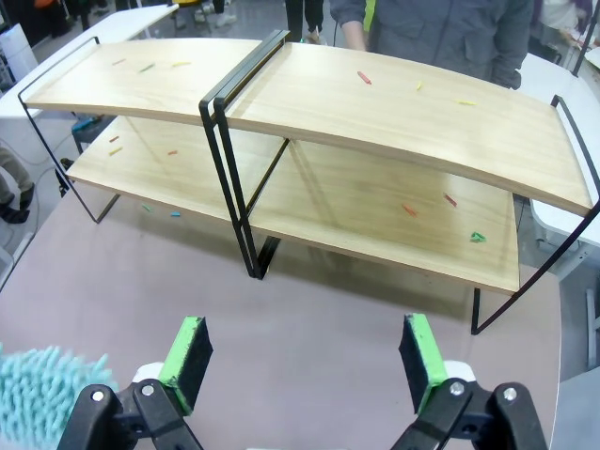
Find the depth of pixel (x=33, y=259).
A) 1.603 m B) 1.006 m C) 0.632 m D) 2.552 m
C

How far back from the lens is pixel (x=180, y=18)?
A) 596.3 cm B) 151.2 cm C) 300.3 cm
C

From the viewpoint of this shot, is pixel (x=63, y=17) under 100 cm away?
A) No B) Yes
A

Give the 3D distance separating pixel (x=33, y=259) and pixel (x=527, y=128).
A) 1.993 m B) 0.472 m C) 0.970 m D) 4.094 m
C

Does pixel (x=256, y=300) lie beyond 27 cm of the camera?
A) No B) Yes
B

